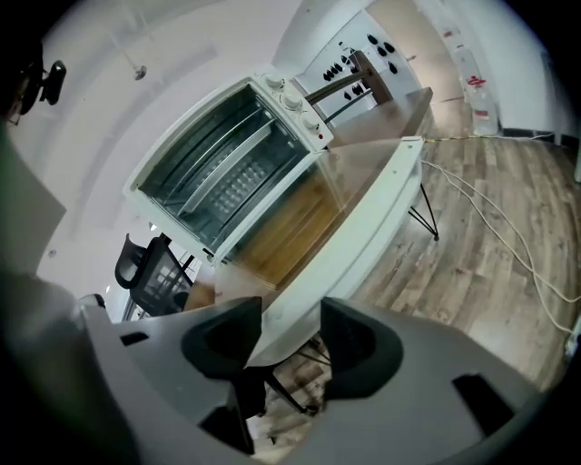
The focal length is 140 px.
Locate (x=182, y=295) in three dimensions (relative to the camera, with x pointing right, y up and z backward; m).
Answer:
(-0.523, -0.320, -0.527)

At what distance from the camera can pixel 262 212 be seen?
0.856 feet

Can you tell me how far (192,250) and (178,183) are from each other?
16.9 cm

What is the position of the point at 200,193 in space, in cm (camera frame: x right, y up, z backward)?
(-19.4, 7.7, -25.8)

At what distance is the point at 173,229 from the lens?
0.22 meters

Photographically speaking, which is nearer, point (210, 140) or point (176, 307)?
point (210, 140)

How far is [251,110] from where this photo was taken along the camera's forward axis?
0.27 metres

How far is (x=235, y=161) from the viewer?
266 mm

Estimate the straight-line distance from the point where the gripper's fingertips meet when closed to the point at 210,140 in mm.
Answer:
359

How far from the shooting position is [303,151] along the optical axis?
303mm

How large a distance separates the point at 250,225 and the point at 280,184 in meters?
0.11

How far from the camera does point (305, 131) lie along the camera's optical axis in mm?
264

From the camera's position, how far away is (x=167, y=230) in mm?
210

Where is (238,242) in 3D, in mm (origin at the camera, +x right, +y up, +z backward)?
(-102, -24, -259)

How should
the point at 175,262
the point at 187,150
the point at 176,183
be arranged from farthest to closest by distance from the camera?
the point at 175,262, the point at 176,183, the point at 187,150

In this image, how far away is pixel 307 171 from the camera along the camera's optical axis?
276 mm

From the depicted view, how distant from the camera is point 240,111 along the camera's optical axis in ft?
0.86

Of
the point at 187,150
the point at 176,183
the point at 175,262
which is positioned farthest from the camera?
the point at 175,262

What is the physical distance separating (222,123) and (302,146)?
0.20 m

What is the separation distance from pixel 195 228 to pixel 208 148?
0.20 metres

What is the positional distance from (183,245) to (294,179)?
25.9 cm

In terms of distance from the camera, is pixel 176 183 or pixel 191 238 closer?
pixel 191 238

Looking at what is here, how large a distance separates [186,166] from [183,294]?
1.965ft

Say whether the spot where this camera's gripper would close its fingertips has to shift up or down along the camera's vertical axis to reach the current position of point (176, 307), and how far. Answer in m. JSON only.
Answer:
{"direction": "down", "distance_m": 0.345}

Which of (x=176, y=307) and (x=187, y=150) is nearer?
(x=187, y=150)

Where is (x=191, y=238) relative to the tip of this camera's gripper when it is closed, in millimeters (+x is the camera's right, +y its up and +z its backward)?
(-188, 36, -128)
